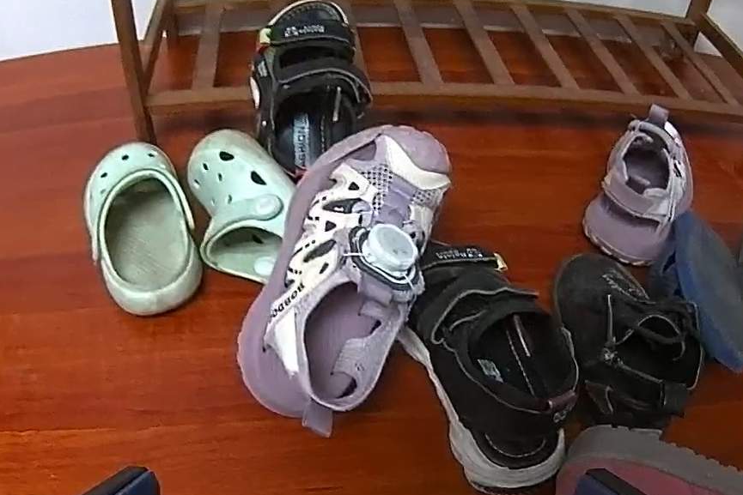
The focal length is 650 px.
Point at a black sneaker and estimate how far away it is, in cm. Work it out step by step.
Location: (496, 359)
Opposite edges: (434, 387), (562, 327)
Size in pixels = sqrt((562 - 434)**2 + (387 - 327)**2) = 141 px
Actual size ~ 8.5 cm
Depth = focal length * actual size / size in pixels = 650 * 8.5 / 141 = 39.2 cm
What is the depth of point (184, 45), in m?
0.686
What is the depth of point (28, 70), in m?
0.652
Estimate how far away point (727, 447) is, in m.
0.414
